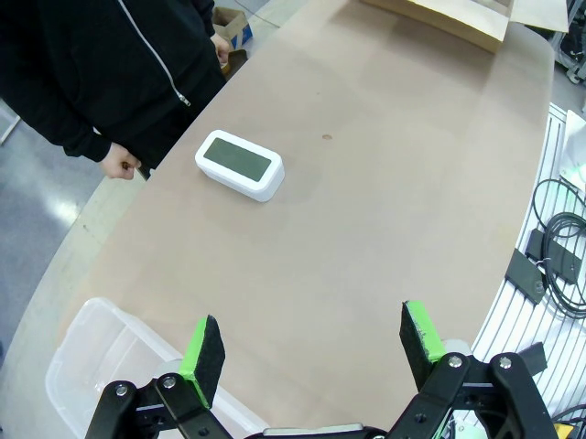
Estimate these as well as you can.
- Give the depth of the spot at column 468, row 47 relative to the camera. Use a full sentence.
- In this image, the depth of the spot at column 468, row 47 is roughly 571 mm.
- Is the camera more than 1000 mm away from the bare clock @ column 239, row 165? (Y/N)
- N.
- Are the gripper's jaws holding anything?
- no, they're empty
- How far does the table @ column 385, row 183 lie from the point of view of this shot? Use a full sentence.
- The distance between the lens and the table @ column 385, row 183 is 500 mm.
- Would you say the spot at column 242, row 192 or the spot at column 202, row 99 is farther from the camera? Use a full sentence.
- Comparing the spot at column 242, row 192 with the spot at column 202, row 99, the object at greater depth is the spot at column 202, row 99.
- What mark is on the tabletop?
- a small brown spot
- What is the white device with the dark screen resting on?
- the tan table
